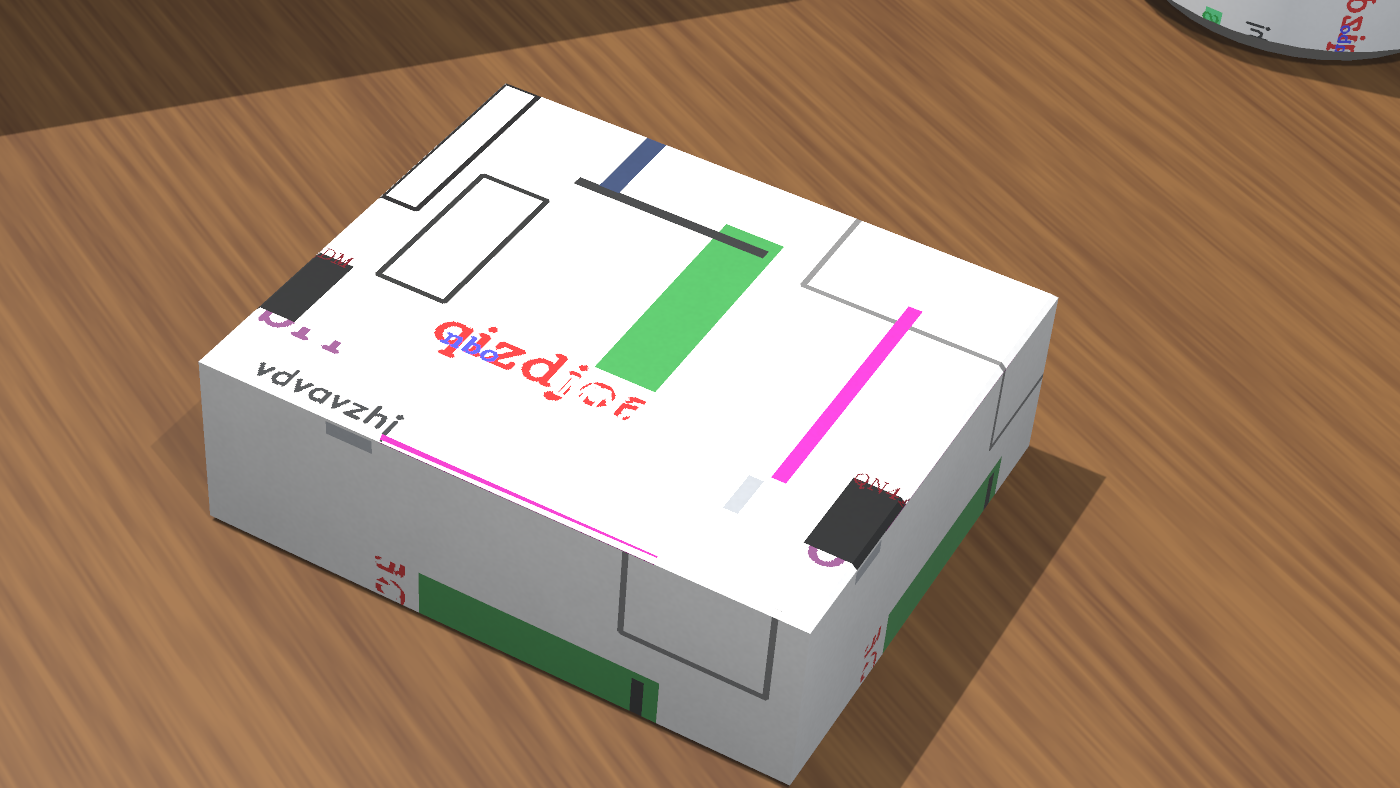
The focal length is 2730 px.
**How do the spot at pixel (1280, 205) and the box @ (630, 420) compare, which is closer to the camera?**
the box @ (630, 420)

**How far away from the viewer does the spot at pixel (724, 527) sit? [cm] No need to be exact. Spell it out.**
thirty-five centimetres

**Of the spot at pixel (785, 596) and the spot at pixel (1203, 567), which one is farther from the camera?**
the spot at pixel (1203, 567)

